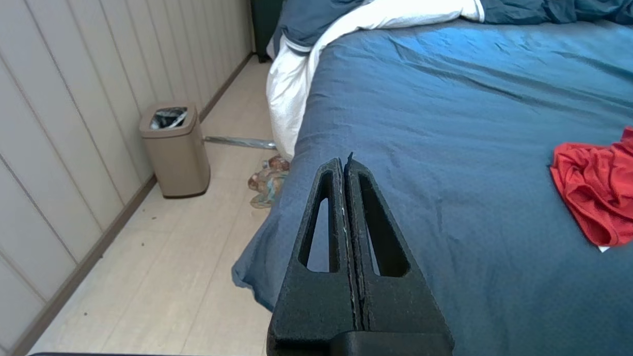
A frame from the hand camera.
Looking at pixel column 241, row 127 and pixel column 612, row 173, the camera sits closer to pixel column 612, row 173.
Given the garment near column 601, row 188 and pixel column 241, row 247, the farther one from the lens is pixel column 241, row 247.
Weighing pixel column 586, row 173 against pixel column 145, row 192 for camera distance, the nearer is pixel column 586, row 173.
